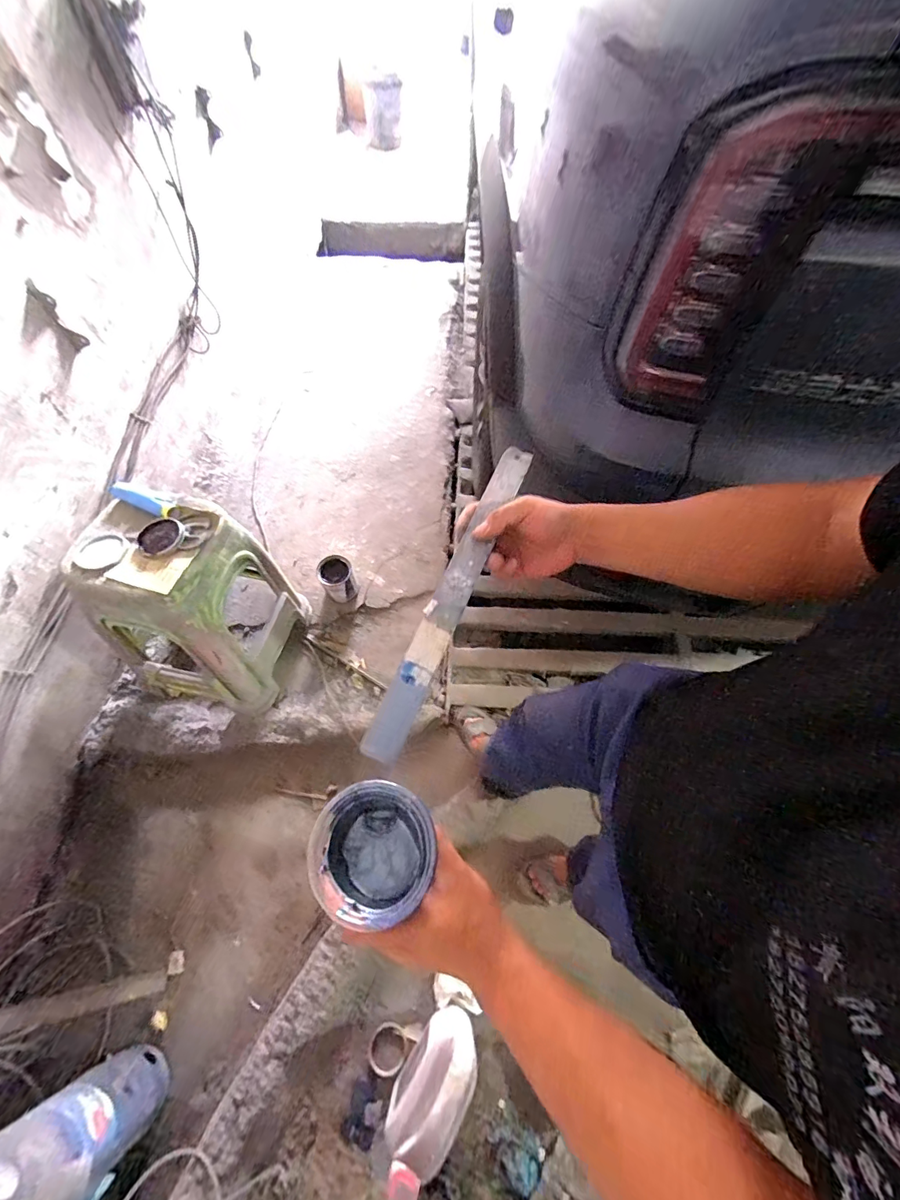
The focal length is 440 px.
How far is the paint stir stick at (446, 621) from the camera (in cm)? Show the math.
Edges: (522, 450), (374, 762)
True size ≈ 32.9 cm
Size in the image = √((522 - 374)² + (762 - 450)²) = 345 px
Distance from the camera = focal length · true size / size in the image = 440 · 32.9 / 345 = 42.0 cm
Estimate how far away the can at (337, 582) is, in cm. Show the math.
Edges: (330, 555), (343, 604)
True size ≈ 16.5 cm
Size in the image = √((343 - 330)² + (604 - 555)²) = 51 px
Distance from the camera = focal length · true size / size in the image = 440 · 16.5 / 51 = 142.4 cm
